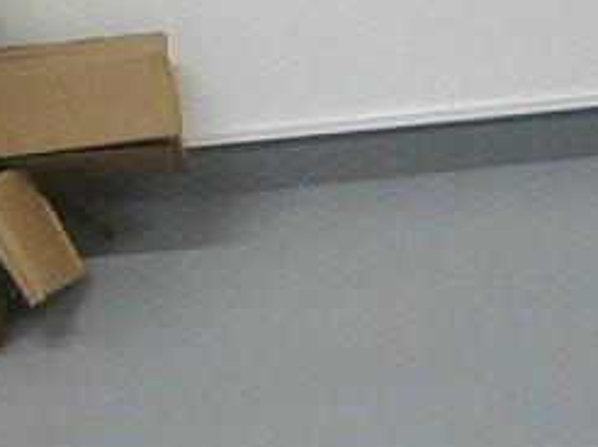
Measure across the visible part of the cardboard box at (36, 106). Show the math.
True size ≈ 24.6 cm
Opposite edges: (31, 48), (44, 181)
Size in the image = √((44 - 31)² + (181 - 48)²) = 134 px
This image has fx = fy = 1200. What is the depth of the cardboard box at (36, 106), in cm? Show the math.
Distance = focal length × true size / size in the image = 1200 × 24.6 / 134 = 220.3 cm
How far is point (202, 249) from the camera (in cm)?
221.8
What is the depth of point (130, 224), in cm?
234.9
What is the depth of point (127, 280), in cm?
214.0
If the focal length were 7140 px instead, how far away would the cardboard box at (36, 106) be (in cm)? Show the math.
Distance = focal length × true size / size in the image = 7140 × 24.6 / 134 = 1310.8 cm
